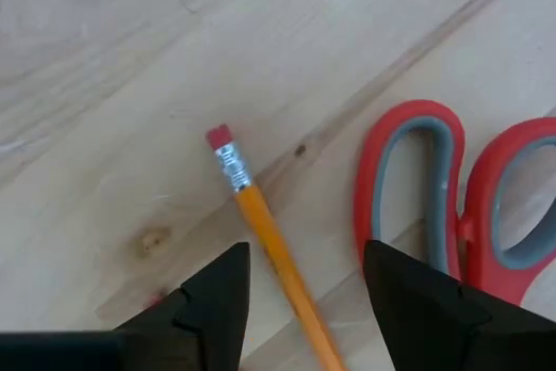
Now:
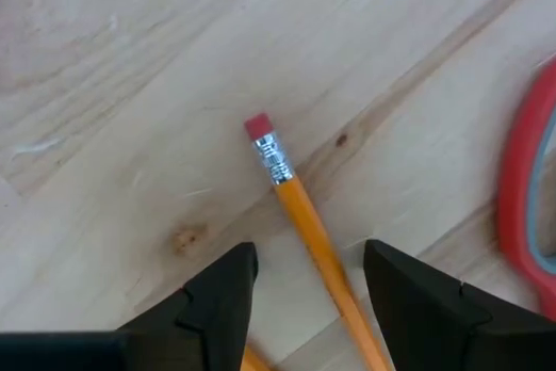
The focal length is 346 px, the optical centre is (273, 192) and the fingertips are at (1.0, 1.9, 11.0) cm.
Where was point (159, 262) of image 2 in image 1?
[122, 264]
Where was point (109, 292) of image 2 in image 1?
[72, 293]
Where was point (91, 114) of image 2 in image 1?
[58, 118]
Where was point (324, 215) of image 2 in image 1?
[282, 220]
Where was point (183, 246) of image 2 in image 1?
[147, 249]
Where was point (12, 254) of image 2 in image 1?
out of view
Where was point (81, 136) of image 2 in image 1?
[47, 139]
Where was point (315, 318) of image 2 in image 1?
[272, 319]
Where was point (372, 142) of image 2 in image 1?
[327, 153]
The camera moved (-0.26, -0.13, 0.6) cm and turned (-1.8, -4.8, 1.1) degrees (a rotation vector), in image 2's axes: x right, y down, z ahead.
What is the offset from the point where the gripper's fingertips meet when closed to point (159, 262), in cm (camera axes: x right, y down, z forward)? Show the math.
Same point in image 1: (122, 264)
Lens distortion: small
Without the rotation = (122, 264) rotated by (1.8, 4.8, -1.1) degrees = (157, 253)
Disparity in y = 253 - 262 = -9 px, too small to triangulate
Estimated depth ≈ 9.8 cm
Right of the camera = (x - centre x) * depth / focal length = (159 - 273) * 9.8 / 346 = -3.2 cm
Down from the camera = (y - centre y) * depth / focal length = (262 - 192) * 9.8 / 346 = 2.0 cm
From the fingertips = (right, down, depth) - fingertips = (-3.2, 2.0, 9.8) - (1.0, 1.9, 11.0) = (-4.2, 0.1, -1.2) cm
Would closing now pinch that exact spot? maybe
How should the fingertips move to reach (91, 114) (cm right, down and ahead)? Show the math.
Same point in image 1: (58, 118)
Lens distortion: small
Without the rotation = (58, 118) rotated by (1.8, 4.8, -1.1) degrees = (94, 114)
Disparity in x = 94 - 91 = 3 px, too small to triangulate
Estimated depth ≈ 9.0 cm
Right of the camera = (x - centre x) * depth / focal length = (91 - 273) * 9.0 / 346 = -4.7 cm
Down from the camera = (y - centre y) * depth / focal length = (114 - 192) * 9.0 / 346 = -2.0 cm
From the fingertips = (right, down, depth) - fingertips = (-4.7, -2.0, 9.0) - (1.0, 1.9, 11.0) = (-5.7, -3.9, -2.0) cm
Would closing now pinch that exact spot? no
